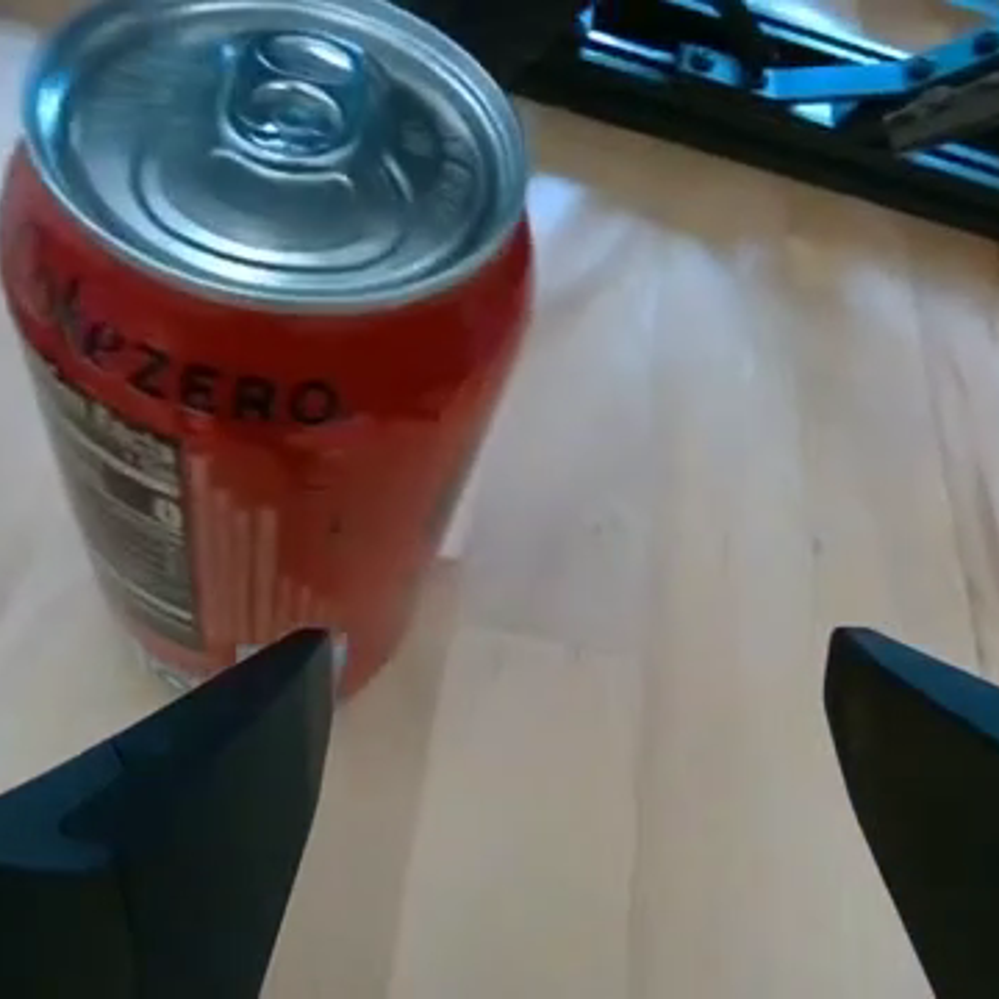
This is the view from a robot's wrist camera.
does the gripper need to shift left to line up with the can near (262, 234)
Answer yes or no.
Yes.

